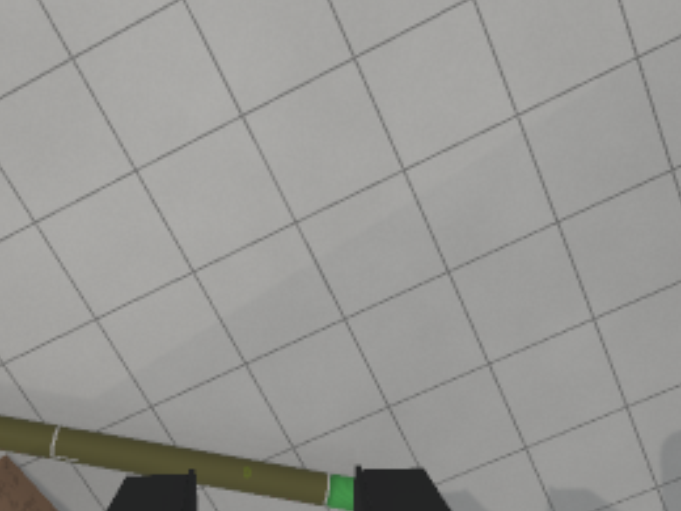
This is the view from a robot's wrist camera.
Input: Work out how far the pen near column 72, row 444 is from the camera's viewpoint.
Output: Close to 17.6cm.
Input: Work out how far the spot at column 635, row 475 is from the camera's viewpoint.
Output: Close to 19.8cm.
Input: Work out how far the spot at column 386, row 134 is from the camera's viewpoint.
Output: Close to 16.8cm.
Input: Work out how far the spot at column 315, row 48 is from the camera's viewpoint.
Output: Close to 16.2cm.
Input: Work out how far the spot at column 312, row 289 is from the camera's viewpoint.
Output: Close to 17.7cm.
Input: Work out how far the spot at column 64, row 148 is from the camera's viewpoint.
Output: Close to 16.4cm.
